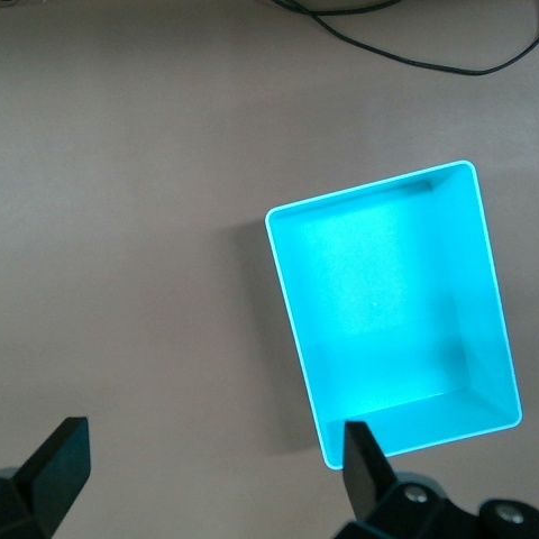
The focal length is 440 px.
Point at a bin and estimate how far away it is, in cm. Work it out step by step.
Location: (392, 292)
Endpoints: (295, 339), (499, 291)
Apparent size = √((499 - 295)² + (339 - 291)²) = 210 px
True size ≈ 25.6 cm
Distance = focal length × true size / apparent size = 440 × 25.6 / 210 = 53.6 cm
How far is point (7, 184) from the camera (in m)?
0.579
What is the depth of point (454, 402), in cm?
58.0
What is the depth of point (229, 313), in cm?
59.7
